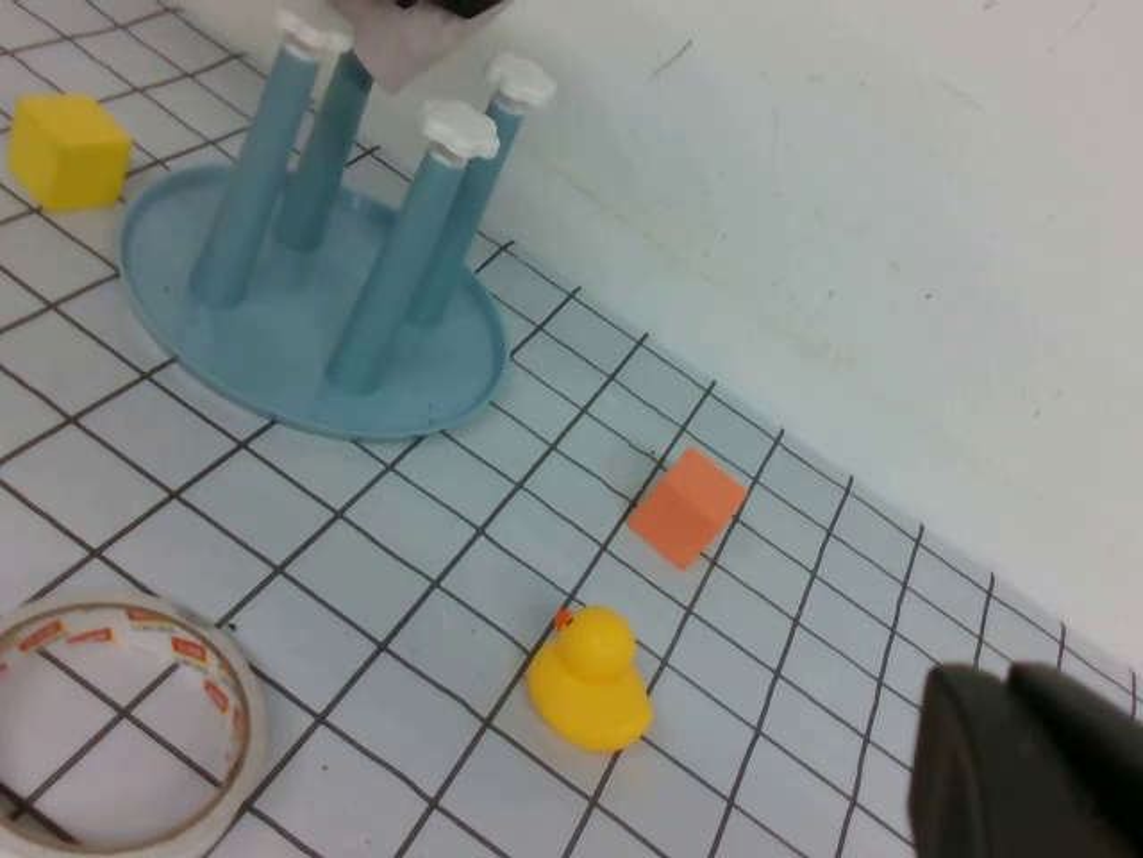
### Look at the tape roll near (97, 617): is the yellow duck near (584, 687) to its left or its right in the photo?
Right.

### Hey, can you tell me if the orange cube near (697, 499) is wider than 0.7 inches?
Yep.

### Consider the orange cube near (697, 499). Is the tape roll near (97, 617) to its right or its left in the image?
Left.

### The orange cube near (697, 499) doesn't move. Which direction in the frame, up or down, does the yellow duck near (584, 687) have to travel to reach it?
Up.

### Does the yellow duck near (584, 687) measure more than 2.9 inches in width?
Nope.

